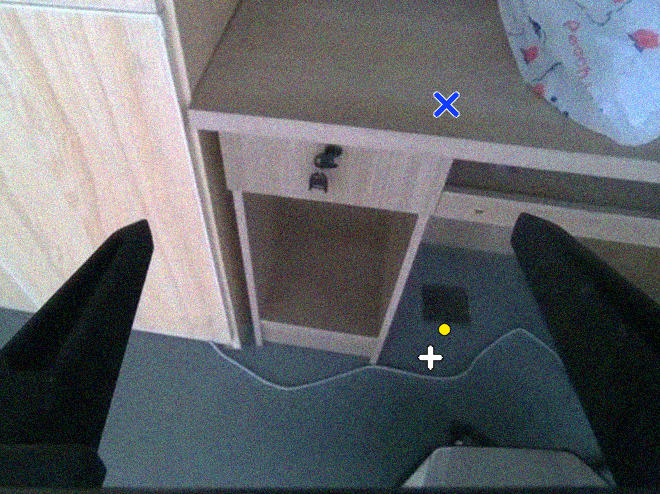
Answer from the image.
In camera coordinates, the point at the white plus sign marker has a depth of 117.0 cm.
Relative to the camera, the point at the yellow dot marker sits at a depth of 122.2 cm.
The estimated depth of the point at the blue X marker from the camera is 61.8 cm.
